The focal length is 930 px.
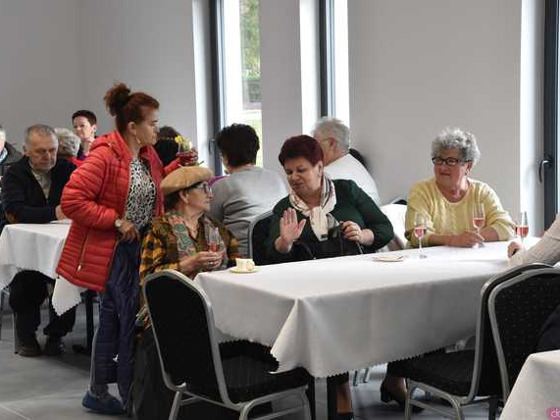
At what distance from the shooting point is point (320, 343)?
311cm

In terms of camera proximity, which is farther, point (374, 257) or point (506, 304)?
point (374, 257)

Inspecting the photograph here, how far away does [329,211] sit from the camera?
164 inches

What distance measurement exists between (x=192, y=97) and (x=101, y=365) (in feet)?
14.8

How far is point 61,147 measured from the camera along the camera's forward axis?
20.6 ft

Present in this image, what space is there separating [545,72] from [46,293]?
3.25m

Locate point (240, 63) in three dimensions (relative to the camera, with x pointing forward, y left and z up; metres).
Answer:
(8.27, 0.35, 1.30)

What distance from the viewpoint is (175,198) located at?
394 centimetres

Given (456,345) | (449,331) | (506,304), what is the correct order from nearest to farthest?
(506,304)
(449,331)
(456,345)

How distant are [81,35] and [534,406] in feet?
29.2

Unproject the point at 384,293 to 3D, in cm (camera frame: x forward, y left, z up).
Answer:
(329, -37, -30)

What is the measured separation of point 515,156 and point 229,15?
3.68 meters

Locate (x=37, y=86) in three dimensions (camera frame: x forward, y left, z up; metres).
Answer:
(10.09, 2.62, 1.33)

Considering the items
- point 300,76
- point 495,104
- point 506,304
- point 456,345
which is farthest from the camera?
point 300,76

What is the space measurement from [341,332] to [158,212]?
1.49m

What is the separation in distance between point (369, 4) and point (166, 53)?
9.24ft

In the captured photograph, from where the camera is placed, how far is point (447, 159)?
4.41 meters

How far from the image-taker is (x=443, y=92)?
592 centimetres

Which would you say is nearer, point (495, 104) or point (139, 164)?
point (139, 164)

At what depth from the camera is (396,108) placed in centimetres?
633

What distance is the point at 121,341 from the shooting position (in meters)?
4.25

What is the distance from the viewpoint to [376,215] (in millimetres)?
4302

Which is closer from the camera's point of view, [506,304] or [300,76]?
[506,304]
